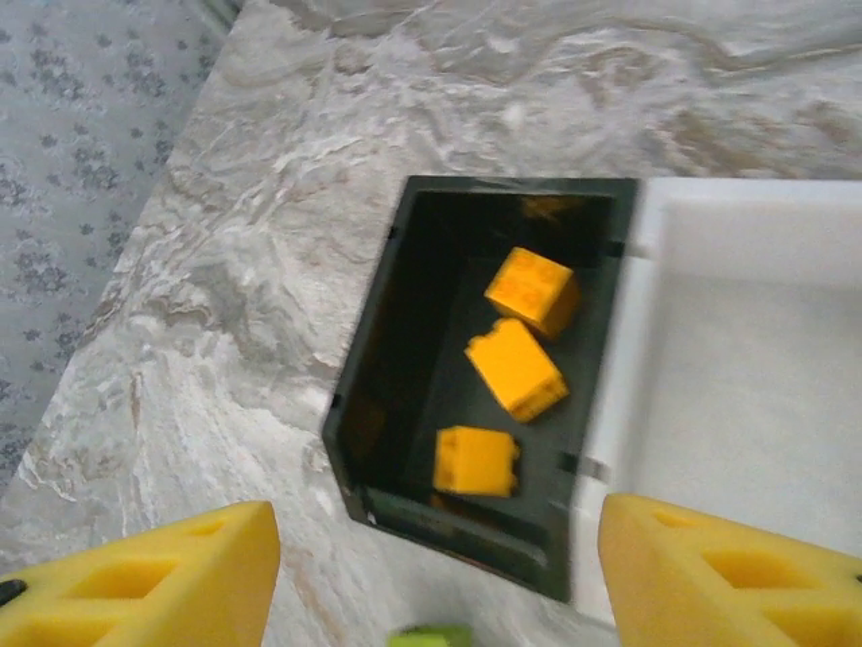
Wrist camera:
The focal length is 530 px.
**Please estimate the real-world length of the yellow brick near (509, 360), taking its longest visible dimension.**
48 millimeters.

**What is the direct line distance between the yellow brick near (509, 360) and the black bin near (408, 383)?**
61 millimeters.

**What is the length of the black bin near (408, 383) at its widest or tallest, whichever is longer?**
181 millimeters.

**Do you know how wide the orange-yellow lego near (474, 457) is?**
42 millimeters.

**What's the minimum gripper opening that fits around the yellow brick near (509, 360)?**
32 millimeters.

